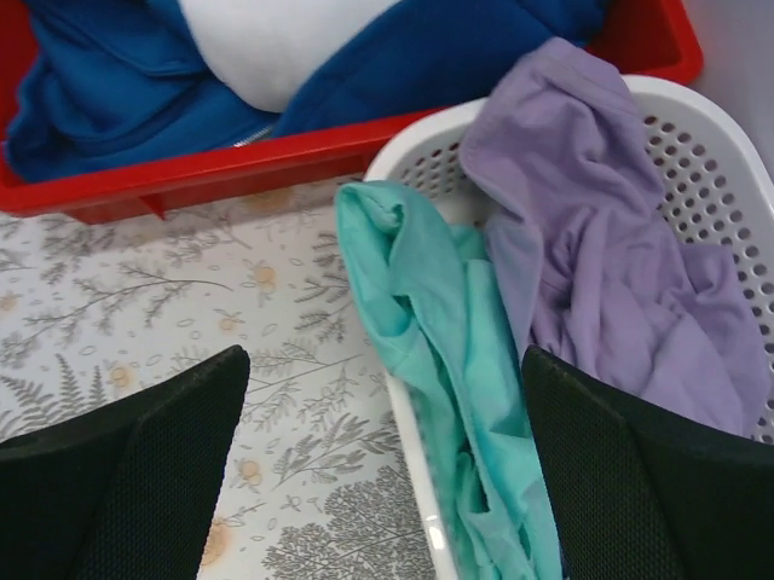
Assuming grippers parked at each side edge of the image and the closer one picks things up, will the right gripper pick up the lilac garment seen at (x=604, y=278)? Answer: yes
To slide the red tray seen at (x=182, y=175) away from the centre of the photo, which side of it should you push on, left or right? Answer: right
